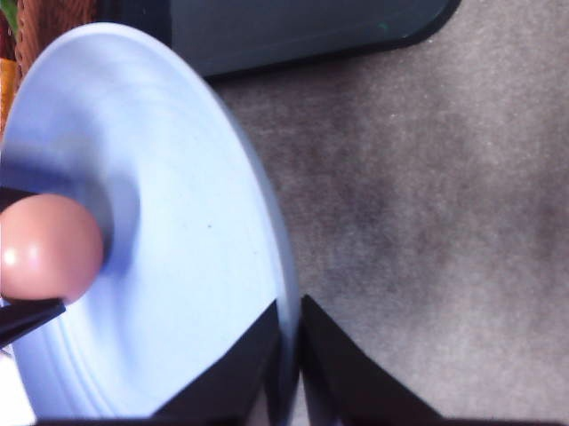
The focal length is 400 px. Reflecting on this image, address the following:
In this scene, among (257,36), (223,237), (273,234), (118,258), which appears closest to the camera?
(273,234)

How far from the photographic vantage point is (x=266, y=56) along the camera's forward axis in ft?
0.684

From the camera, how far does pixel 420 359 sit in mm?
163

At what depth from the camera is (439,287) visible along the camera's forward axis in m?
0.160

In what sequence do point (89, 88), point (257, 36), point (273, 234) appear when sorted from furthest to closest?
point (257, 36), point (89, 88), point (273, 234)

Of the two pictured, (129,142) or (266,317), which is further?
(129,142)

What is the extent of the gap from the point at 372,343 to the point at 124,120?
142 millimetres

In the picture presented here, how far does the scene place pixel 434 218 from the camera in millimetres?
162

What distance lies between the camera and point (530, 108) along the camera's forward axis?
0.144 metres

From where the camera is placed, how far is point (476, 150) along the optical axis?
0.154 meters

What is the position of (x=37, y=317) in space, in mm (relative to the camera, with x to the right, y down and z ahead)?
(-104, 43, 165)

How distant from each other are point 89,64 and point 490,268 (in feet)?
0.556

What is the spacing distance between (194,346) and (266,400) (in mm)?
89

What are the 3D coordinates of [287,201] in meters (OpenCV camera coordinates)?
(-0.002, -0.006, 0.206)

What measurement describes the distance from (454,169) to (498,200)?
0.020m

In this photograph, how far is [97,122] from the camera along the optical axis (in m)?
0.177

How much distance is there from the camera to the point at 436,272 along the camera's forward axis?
16.1 centimetres

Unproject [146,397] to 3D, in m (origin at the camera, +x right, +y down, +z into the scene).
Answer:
(-0.063, 0.080, 0.175)

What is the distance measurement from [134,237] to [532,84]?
0.171 metres

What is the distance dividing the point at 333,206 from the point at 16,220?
0.135 m

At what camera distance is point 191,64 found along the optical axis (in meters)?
0.241

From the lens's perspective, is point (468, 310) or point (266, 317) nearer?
point (266, 317)
